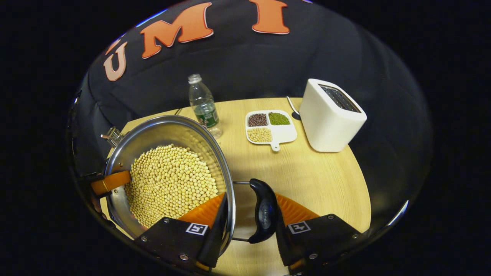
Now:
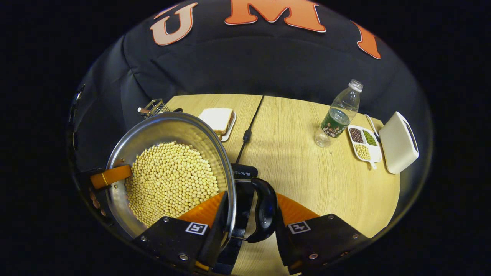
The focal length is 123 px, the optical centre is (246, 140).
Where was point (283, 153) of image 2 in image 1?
hidden
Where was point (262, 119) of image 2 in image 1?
hidden
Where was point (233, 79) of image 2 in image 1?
[161, 99]
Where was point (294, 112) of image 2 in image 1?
hidden
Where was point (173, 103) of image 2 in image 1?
[127, 126]
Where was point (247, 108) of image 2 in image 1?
hidden
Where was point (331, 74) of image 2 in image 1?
[234, 70]
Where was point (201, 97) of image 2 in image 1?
[143, 119]
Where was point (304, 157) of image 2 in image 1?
hidden
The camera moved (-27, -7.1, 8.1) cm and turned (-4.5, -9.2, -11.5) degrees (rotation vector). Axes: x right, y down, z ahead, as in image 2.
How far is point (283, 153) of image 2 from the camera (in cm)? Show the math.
Same point in image 1: hidden, so can't triangulate
Depth ~ 32.4 cm
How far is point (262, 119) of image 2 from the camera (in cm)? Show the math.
Same point in image 1: hidden, so can't triangulate
Depth ~ 41.1 cm
